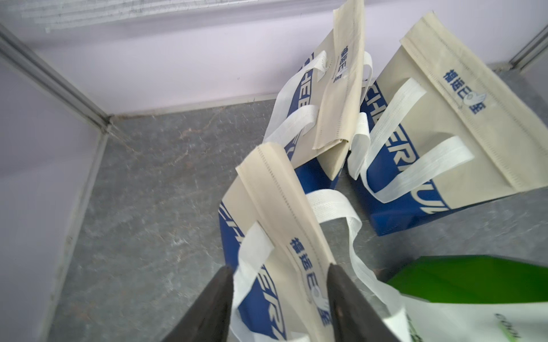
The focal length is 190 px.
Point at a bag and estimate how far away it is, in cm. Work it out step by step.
Position in the image: (423, 181)
Opposite edges: (410, 29), (465, 207)
Span in the image = √((465 − 410)² + (207 − 29)²) = 186 px
Physical span ≈ 19.4 cm
Depth = focal length × physical span / span in the image = 190 × 19.4 / 186 = 19.8 cm
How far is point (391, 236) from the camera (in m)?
0.364
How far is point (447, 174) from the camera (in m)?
0.208
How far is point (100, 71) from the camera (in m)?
0.458
